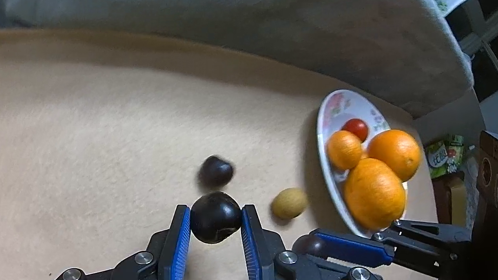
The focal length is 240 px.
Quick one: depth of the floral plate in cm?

Around 24.8 cm

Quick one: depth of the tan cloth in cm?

Around 14.0 cm

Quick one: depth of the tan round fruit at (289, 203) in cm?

Around 18.1 cm

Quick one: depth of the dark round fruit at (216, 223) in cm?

Around 11.3 cm

